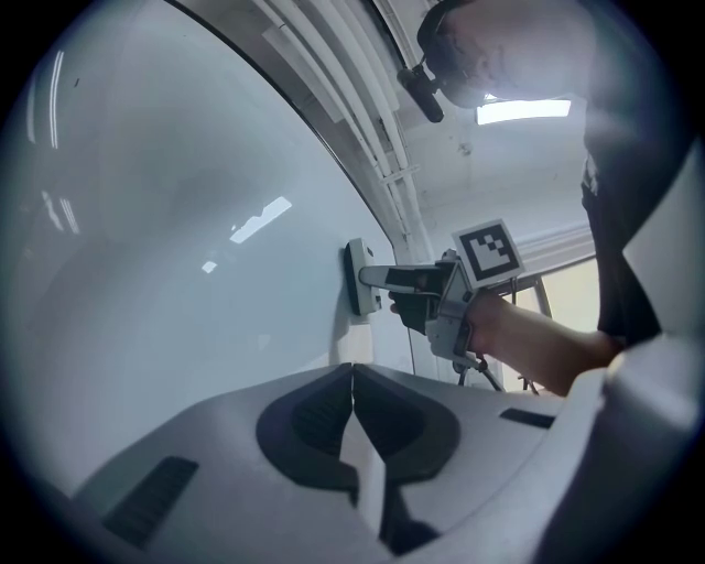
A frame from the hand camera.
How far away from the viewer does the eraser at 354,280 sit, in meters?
Roughly 0.245 meters.

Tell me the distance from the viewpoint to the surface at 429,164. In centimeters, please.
Roughly 193.0 centimeters.

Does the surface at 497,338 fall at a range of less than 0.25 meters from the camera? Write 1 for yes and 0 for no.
1

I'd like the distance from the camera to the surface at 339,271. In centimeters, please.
Roughly 24.3 centimeters.

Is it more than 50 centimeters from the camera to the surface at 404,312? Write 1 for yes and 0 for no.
0

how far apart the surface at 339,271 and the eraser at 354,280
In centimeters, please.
Roughly 2.5 centimeters.

